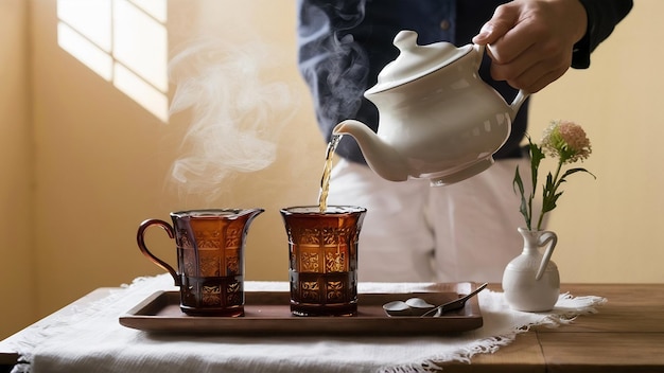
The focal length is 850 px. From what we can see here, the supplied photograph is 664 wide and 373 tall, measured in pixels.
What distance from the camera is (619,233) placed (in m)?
3.20

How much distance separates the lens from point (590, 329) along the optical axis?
112 centimetres

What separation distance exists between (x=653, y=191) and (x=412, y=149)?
2.28m

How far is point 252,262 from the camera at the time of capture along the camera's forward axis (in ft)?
10.5

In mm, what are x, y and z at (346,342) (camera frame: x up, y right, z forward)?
(-194, 18, 1047)

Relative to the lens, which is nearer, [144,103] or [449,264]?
[449,264]

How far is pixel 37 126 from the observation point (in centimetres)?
317

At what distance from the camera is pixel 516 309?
4.03 ft

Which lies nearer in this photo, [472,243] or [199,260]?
[199,260]

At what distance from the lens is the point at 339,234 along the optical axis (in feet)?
3.70

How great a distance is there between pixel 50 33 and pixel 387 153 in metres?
2.37

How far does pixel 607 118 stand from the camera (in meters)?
3.16

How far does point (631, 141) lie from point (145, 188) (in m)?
1.83

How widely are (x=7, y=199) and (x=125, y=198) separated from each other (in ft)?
1.36

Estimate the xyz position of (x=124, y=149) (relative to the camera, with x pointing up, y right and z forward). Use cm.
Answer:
(14, -78, 317)

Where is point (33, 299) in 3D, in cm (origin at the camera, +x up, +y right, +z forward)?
(-42, -112, 318)

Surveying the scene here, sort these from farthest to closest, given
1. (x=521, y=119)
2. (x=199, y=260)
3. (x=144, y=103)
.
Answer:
(x=144, y=103), (x=521, y=119), (x=199, y=260)

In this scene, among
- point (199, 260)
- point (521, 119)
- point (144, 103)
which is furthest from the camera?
point (144, 103)

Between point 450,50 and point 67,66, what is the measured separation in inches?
92.6

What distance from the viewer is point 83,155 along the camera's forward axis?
10.4 ft

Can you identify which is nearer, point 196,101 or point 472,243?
point 472,243

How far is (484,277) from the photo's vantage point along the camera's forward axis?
187cm

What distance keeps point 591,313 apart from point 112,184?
90.8 inches
